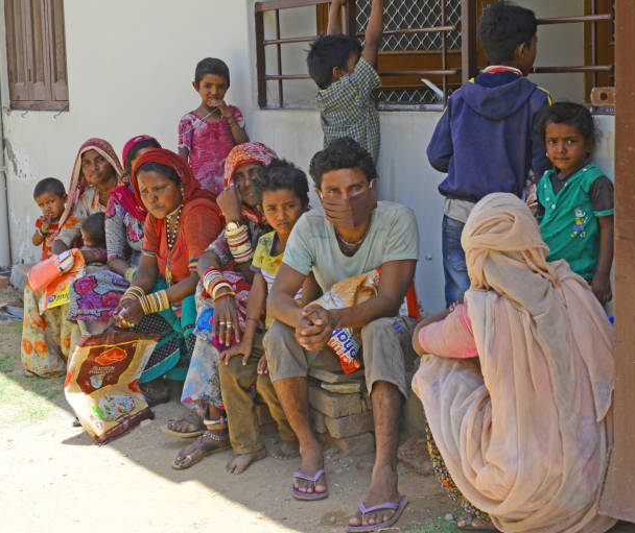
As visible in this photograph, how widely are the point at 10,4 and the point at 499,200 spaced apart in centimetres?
735

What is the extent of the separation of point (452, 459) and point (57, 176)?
20.2ft

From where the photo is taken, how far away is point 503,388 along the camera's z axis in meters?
3.00

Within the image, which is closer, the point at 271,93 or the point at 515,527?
the point at 515,527

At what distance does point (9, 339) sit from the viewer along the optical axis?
688 cm

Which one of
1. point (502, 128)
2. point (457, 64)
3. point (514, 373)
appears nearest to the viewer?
point (514, 373)

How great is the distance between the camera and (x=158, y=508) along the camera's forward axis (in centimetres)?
393

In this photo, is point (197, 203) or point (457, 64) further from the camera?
point (457, 64)

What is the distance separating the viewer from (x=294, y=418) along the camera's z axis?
13.2 ft

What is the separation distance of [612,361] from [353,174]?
1.43m

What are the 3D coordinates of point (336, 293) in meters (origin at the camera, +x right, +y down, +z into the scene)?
(0.09, 0.12, 3.98)

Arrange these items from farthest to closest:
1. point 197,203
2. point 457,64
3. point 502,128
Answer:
point 457,64 > point 197,203 > point 502,128

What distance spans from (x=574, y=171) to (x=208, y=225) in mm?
2191

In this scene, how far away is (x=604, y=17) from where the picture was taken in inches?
143

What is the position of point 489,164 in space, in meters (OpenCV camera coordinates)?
(0.75, -0.45, 3.95)

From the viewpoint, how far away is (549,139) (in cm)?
361

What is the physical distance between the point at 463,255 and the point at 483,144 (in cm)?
53

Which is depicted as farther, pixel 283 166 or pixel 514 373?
pixel 283 166

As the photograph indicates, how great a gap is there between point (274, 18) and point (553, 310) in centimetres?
340

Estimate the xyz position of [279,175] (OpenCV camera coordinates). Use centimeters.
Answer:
(-18, -43, 431)

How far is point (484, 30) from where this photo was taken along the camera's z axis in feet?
12.8

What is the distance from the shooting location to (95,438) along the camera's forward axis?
4847mm

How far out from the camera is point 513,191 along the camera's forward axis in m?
3.96
